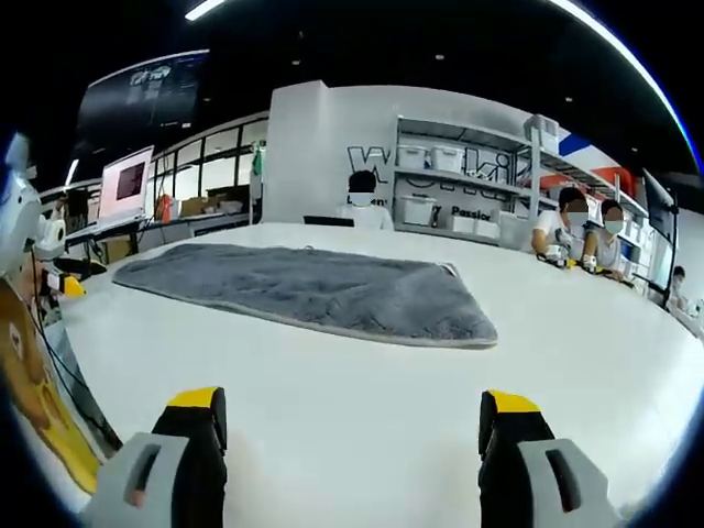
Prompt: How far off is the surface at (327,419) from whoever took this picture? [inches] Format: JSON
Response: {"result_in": 5.1}

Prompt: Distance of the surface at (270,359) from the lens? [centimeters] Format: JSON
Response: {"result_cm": 18.4}

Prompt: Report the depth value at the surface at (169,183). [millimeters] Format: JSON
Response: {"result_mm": 3600}

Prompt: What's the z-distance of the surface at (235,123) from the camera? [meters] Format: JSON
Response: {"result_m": 2.967}

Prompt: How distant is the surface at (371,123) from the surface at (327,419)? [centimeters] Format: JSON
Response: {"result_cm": 298.5}

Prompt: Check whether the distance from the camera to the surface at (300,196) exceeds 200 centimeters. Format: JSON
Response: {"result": true}

